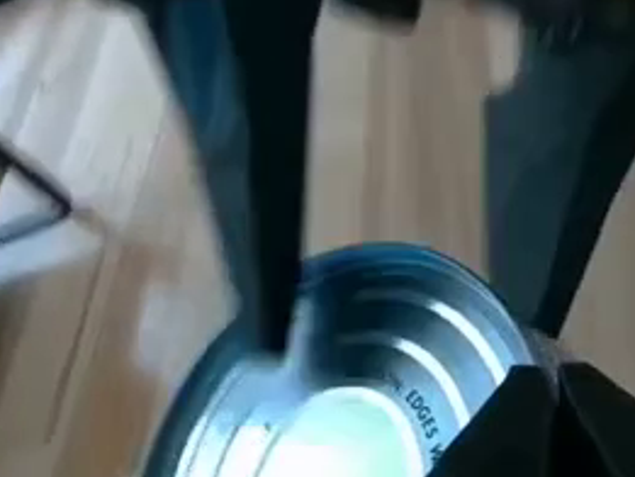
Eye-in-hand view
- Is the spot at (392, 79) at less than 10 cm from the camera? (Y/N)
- N
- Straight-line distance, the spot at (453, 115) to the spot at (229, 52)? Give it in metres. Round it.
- 0.17 m
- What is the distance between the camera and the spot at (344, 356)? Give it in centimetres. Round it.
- 14 cm
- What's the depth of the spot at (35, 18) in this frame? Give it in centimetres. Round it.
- 55 cm
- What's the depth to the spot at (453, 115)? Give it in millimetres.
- 285 mm
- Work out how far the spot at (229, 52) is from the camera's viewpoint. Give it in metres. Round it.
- 0.13 m
